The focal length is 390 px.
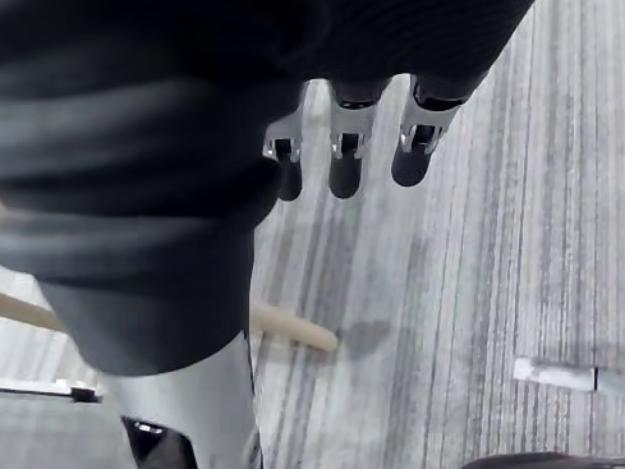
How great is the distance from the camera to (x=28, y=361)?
3.292 feet

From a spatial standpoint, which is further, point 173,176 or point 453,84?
point 453,84

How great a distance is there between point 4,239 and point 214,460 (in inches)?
1.83

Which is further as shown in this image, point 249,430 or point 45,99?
point 249,430

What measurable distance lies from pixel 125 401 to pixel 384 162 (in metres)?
0.53

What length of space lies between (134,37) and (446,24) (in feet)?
0.19

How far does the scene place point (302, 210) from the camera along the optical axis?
610 mm

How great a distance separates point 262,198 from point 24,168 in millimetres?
27

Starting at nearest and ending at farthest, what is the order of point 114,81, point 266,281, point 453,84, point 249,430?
1. point 114,81
2. point 249,430
3. point 453,84
4. point 266,281

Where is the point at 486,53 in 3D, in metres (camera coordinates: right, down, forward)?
(0.038, -0.040, 0.090)

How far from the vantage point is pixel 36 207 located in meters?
0.04

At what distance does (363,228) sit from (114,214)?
1.622 feet

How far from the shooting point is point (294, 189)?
0.17 metres

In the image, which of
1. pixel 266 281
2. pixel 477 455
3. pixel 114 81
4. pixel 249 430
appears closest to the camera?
pixel 114 81

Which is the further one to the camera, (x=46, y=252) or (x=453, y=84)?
(x=453, y=84)

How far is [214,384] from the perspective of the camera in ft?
0.19

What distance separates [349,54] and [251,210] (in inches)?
1.75

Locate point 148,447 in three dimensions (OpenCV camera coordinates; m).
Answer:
(-0.026, 0.034, 0.058)

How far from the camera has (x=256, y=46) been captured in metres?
0.04

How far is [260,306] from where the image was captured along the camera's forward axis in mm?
384

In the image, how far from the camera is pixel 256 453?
7.1 centimetres

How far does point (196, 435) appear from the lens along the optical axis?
0.06 meters

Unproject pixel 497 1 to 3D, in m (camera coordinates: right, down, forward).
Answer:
(0.032, -0.040, 0.072)
